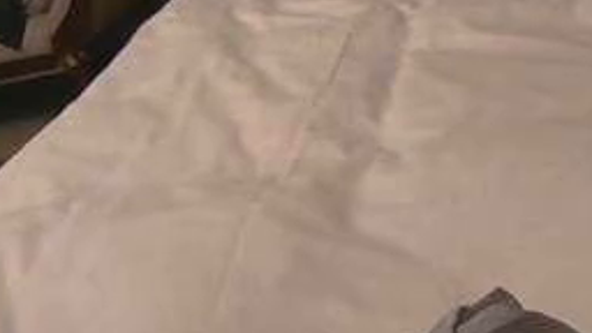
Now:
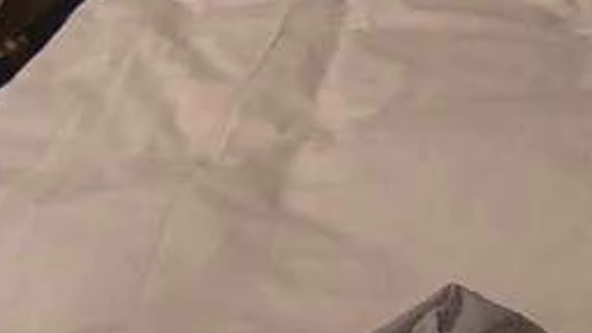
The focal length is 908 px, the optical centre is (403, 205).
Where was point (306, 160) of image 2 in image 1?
[373, 181]
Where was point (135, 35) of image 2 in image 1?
[199, 55]
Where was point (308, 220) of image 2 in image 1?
[377, 241]
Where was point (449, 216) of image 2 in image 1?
[518, 239]
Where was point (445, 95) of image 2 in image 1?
[509, 118]
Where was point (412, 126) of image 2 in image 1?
[478, 148]
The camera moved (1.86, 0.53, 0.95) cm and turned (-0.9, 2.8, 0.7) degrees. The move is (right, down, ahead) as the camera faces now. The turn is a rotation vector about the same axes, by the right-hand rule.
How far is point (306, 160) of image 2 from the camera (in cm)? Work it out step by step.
Match in image 1: (373, 181)
Lens distortion: small
Without the rotation = (373, 181) rotated by (0.9, -2.8, -0.7) degrees = (328, 167)
Shift in x = 328 - 306 = 22 px
Pixels from centre = 328 - 403 = -75 px
Depth = (focal length × move right - pixels from centre × move ahead) / shift = (908 × 1.86 - (-75) × 0.95) / 22 = (1688.88 - (-71.25)) / 22 = 1760.13 / 22 = 80.0 cm
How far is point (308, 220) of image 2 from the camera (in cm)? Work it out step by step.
Match in image 1: (377, 241)
Lens distortion: small
Without the rotation = (377, 241) rotated by (0.9, -2.8, -0.7) degrees = (333, 227)
Shift in x = 333 - 308 = 25 px
Pixels from centre = 333 - 403 = -70 px
Depth = (focal length × move right - pixels from centre × move ahead) / shift = (908 × 1.86 - (-70) × 0.95) / 25 = (1688.88 - (-66.5)) / 25 = 1755.38 / 25 = 70.2 cm
